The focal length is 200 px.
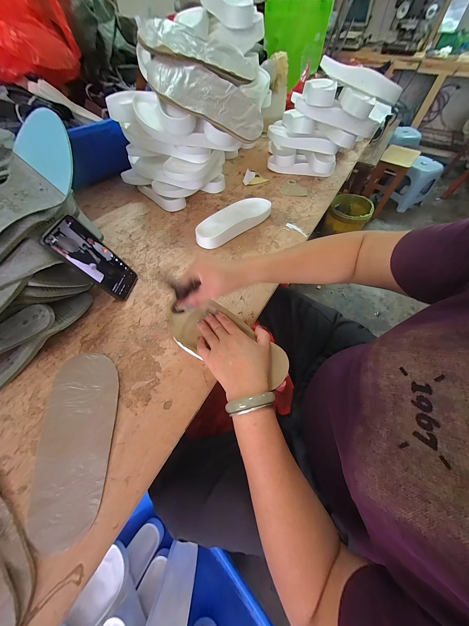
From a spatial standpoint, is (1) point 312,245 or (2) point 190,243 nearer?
(1) point 312,245

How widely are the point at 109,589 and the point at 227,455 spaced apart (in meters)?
0.49

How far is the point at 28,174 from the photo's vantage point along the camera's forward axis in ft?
1.03

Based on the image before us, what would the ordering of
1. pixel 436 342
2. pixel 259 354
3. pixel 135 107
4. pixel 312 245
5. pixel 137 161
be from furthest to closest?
1. pixel 137 161
2. pixel 135 107
3. pixel 312 245
4. pixel 259 354
5. pixel 436 342

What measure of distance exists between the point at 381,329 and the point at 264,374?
1.26m

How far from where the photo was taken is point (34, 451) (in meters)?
0.29

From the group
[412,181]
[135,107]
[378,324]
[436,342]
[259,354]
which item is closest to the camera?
[436,342]

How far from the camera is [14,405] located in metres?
0.33

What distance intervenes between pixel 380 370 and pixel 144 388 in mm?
338

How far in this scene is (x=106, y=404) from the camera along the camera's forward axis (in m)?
0.32

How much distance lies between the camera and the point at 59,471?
0.912ft

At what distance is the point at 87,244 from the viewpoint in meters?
0.37

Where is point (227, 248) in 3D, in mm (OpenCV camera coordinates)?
(-19, -168, 522)

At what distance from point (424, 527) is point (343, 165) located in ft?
3.20

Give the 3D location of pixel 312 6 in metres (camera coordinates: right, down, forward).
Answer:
(0.325, -1.279, 0.838)

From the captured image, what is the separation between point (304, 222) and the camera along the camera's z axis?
0.58 metres

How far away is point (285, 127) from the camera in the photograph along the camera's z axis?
67.5cm

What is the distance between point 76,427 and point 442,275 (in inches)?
20.82

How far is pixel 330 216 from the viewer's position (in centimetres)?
135.1

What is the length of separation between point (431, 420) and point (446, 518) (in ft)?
0.20

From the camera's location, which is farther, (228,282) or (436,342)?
(228,282)

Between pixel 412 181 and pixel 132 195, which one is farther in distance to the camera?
pixel 412 181

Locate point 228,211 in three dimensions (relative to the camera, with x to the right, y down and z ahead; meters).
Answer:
(-0.017, -0.284, 0.561)
